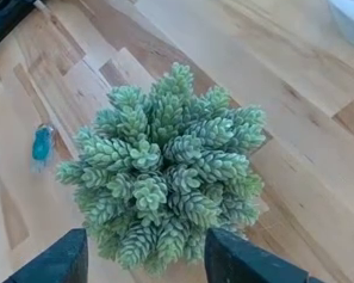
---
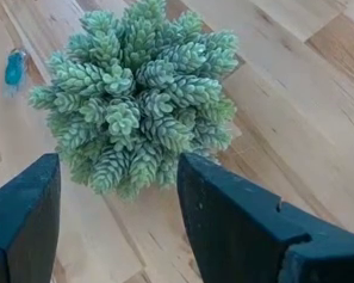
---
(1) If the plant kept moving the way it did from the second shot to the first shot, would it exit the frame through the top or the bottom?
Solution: the bottom
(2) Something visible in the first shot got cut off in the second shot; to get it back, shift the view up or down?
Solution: up
